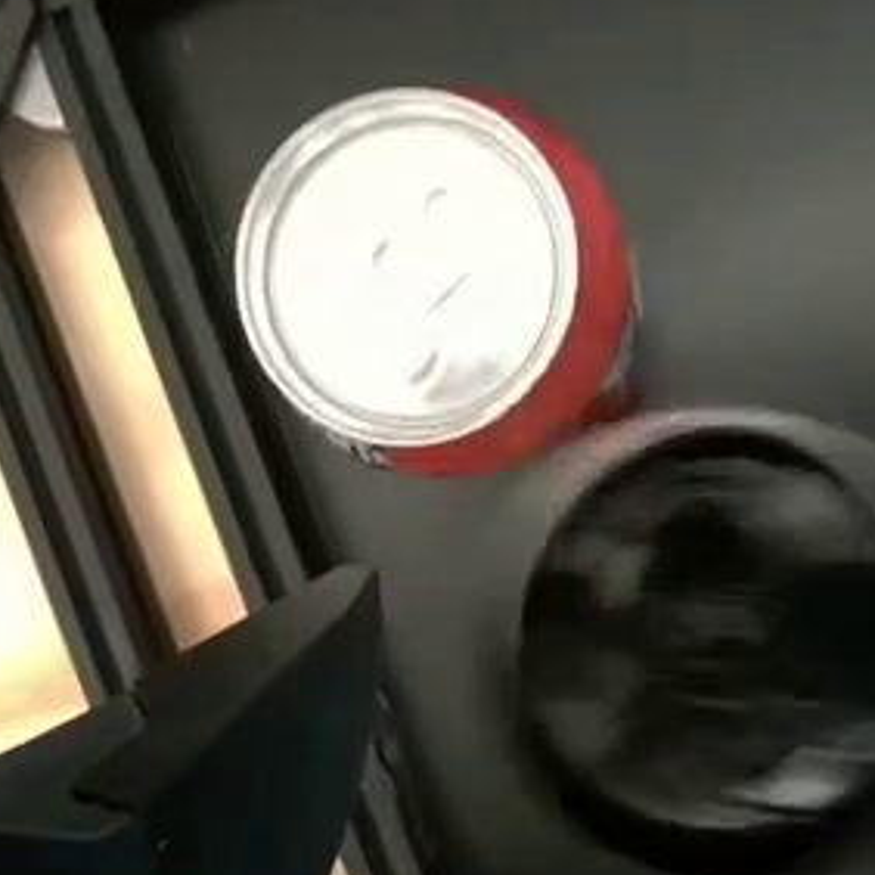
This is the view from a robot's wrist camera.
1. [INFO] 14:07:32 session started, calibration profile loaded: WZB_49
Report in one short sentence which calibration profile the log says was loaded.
The calibration profile loaded was WZB_49.
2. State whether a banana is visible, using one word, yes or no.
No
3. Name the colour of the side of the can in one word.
Red
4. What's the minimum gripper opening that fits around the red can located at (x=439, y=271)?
6.3 centimeters
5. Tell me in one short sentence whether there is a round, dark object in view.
Yes, there is a round, dark object in view.
